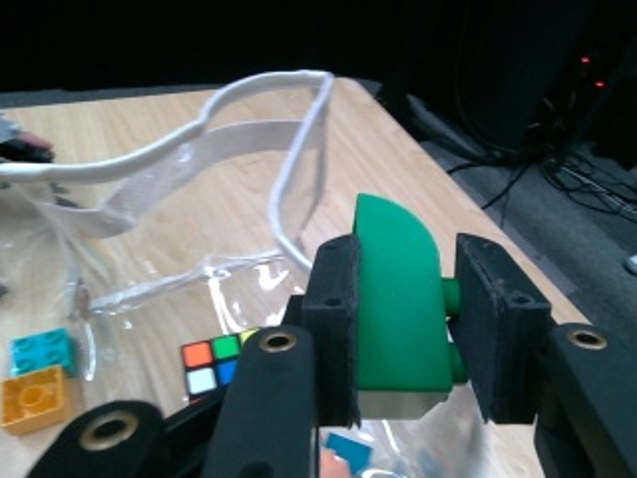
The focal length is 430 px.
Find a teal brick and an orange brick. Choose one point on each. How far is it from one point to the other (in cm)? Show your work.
Teal brick: at (42, 349), depth ≈ 29.5 cm
Orange brick: at (34, 397), depth ≈ 27.9 cm
Difference in the image plane ≈ 2.8 cm
Depth difference = 29.5 - 27.9 = 1.6 cm
Total distance = sqrt(difference in the image plane^2 + depth difference^2) = sqrt(2.8^2 + 1.6^2) = 3.2 cm
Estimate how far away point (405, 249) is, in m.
0.106
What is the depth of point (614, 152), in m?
2.011
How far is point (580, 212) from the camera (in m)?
1.699
